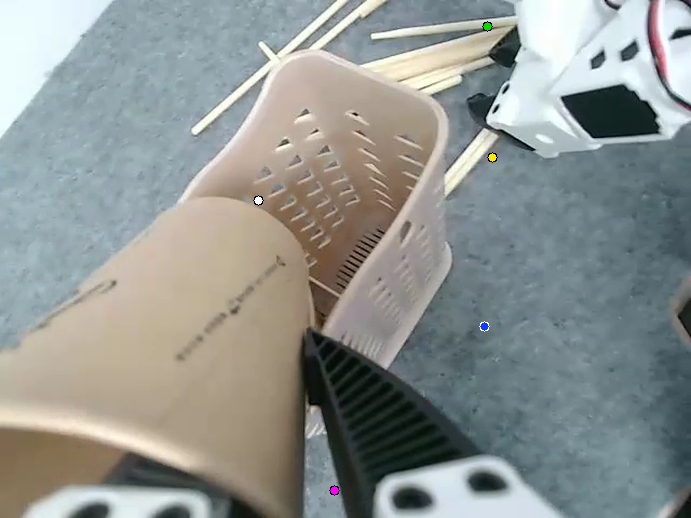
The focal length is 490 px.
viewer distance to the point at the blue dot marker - 11.8 inches
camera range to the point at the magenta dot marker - 11.6 inches
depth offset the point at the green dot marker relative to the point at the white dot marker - 4.4 inches
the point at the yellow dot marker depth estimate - 12.8 inches
